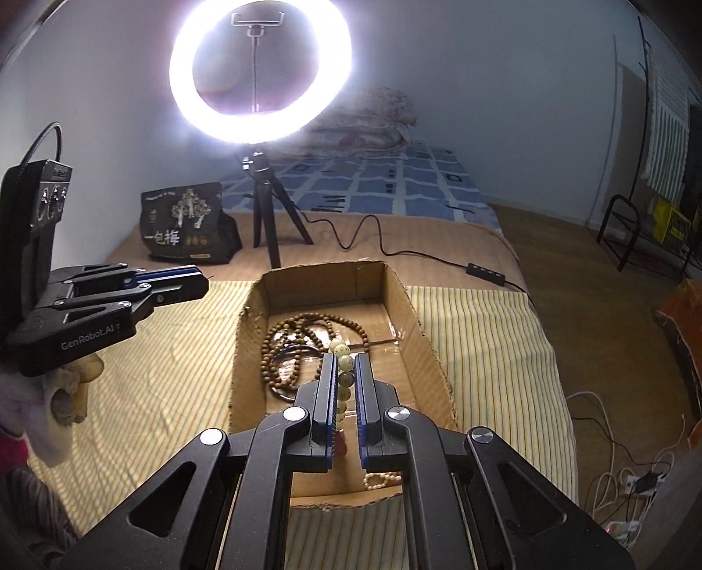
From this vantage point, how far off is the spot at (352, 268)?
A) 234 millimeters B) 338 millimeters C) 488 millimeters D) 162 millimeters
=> B) 338 millimeters
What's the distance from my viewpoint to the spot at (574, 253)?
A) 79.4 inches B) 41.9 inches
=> B) 41.9 inches
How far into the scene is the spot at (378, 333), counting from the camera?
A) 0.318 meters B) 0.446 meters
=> A) 0.318 meters
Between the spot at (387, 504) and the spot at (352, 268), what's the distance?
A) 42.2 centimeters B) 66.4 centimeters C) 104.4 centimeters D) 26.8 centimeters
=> D) 26.8 centimeters
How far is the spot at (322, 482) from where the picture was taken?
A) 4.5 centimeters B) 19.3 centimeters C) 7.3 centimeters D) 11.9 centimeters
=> B) 19.3 centimeters
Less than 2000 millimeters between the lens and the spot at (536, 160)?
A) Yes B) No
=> A) Yes
